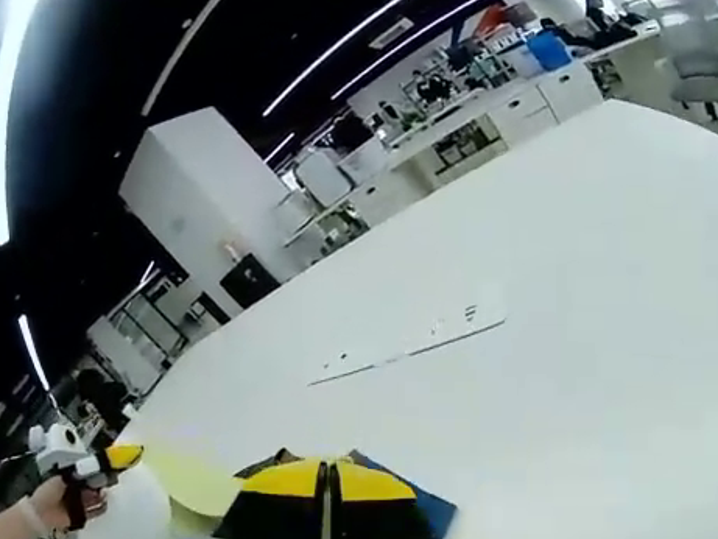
What margin of depth does the white pillar at x=204, y=165 have over the flat white template at x=407, y=345? 2305 mm
What margin of depth does pixel x=489, y=374 have over pixel x=410, y=533? 205 mm
What margin of depth does pixel x=450, y=52 have over pixel x=298, y=285? 3418 mm
What margin of depth does pixel x=471, y=379 have over pixel x=527, y=402? 62 mm
Guess how far pixel x=178, y=254 is from the lens. 3047 mm
What's the distance between the white pillar at x=204, y=165 and pixel x=298, y=285? 2273 mm
